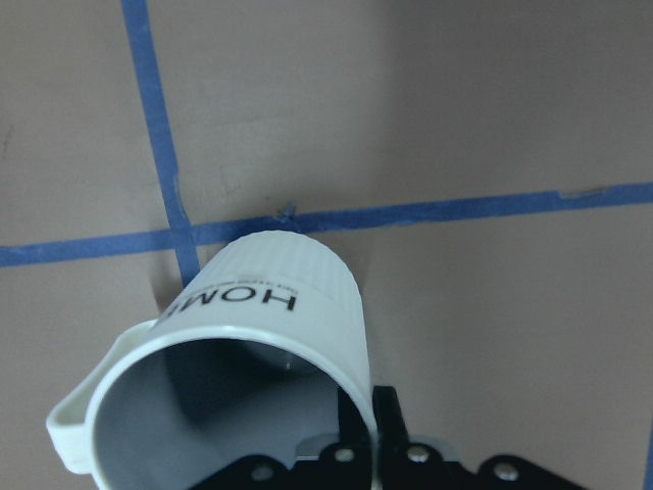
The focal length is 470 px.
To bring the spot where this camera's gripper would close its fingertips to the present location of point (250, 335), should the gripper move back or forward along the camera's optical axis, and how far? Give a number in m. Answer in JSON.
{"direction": "back", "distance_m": 0.029}

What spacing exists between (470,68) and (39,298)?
0.244 m

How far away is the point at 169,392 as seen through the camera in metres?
0.188

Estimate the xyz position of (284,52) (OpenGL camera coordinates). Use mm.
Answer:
(-21, 86, -211)

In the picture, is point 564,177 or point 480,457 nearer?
point 564,177

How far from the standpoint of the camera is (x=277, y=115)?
0.220 m

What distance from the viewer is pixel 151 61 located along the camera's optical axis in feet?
0.696

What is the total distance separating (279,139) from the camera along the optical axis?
8.78 inches

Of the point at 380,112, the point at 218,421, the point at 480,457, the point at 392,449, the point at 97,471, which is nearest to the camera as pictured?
the point at 392,449

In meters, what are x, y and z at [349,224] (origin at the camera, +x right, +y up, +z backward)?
(0.009, 0.010, -0.235)

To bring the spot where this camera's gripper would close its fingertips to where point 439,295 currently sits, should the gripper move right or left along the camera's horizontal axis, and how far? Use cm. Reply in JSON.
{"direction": "right", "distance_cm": 4.5}

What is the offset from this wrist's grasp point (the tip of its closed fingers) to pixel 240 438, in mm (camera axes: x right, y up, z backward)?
(-49, -21, -32)

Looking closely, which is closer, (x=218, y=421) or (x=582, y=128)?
(x=218, y=421)

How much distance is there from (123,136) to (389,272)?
0.145m

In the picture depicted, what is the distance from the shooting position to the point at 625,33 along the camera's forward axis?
21.0cm

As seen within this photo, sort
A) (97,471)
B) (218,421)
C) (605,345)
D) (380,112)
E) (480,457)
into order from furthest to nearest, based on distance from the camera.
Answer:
(480,457)
(605,345)
(380,112)
(218,421)
(97,471)

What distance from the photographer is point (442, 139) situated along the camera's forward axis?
0.733ft

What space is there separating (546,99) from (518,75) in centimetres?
1.8

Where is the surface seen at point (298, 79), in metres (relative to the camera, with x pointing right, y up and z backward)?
(-0.015, 0.075, -0.215)

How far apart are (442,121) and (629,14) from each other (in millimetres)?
92

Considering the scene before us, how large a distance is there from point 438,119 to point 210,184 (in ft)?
0.370

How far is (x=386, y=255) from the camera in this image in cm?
24.0

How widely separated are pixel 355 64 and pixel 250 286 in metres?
0.117

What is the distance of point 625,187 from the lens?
0.756 feet

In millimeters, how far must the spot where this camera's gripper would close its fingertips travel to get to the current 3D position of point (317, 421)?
40

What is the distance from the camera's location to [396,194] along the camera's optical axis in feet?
0.758
